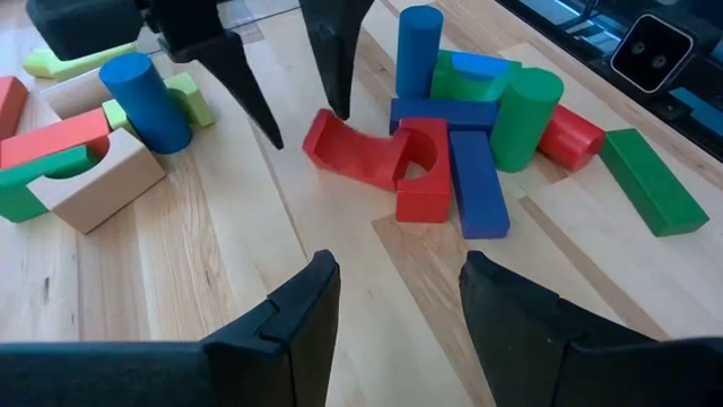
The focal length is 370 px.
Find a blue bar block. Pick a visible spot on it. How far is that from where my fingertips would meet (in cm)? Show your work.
Where the fingertips would meet: pixel (399, 271), depth ≈ 11.0 cm
Blue bar block: pixel (131, 79), depth ≈ 21.1 cm
Ahead = object depth − fingertip depth = 21.1 − 11.0 = 10.1 cm
Right of the fingertips ≈ -14.6 cm
Down from the fingertips ≈ -9.3 cm
Straight-line distance = √(ahead² + right² + down²) = √(10.1² + (-14.6)² + (-9.3)²) = 20.0 cm
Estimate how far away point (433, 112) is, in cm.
25.4
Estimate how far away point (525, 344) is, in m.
0.07
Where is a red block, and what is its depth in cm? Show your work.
Location: (573, 139)
Opposite edges: (557, 161), (583, 119)
Span in pixels = √((583 − 557)² + (161 − 119)²) = 49 px
True span ≈ 3.0 cm
Distance = focal length × true span / span in pixels = 370 × 3.0 / 49 = 22.7 cm
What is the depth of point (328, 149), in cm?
22.9
